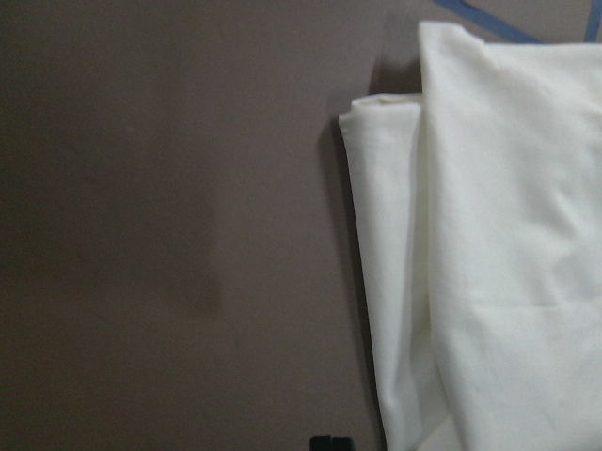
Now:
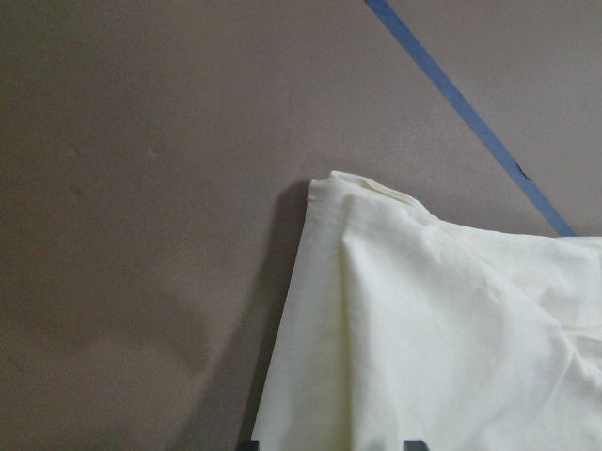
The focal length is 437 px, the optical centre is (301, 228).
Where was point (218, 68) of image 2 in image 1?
[152, 37]
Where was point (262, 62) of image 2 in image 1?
[186, 16]
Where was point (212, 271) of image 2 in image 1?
[216, 202]
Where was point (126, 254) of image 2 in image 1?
[145, 212]
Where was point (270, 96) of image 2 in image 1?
[204, 42]
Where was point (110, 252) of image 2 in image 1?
[133, 215]
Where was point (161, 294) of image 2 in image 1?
[184, 233]
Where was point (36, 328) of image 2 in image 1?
[106, 287]
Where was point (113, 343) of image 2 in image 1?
[165, 280]
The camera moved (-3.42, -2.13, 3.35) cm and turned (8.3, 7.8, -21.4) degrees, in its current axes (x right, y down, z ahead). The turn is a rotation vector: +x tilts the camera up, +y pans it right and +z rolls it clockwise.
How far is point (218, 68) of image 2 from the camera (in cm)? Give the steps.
Same point in image 1: (152, 37)
Lens distortion: small
Corrected for the turn = (152, 37) rotated by (-8.3, -7.8, 21.4) degrees = (164, 50)
Parallax in x = 164 - 218 = -54 px
Pixels from centre = 164 - 301 = -137 px
Depth = (focal length * move right - pixels from centre * move ahead) / parallax = (437 * (-3.42) - (-137) * 3.35) / (-54) = (-1494.54 - (-458.95)) / (-54) = -1035.59 / (-54) = 19.2 cm
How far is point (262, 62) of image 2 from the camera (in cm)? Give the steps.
Same point in image 1: (186, 16)
Lens distortion: small
Corrected for the turn = (186, 16) rotated by (-8.3, -7.8, 21.4) degrees = (204, 46)
Parallax in x = 204 - 262 = -58 px
Pixels from centre = 204 - 301 = -97 px
Depth = (focal length * move right - pixels from centre * move ahead) / parallax = (437 * (-3.42) - (-97) * 3.35) / (-58) = (-1494.54 - (-324.95)) / (-58) = -1169.59 / (-58) = 20.2 cm
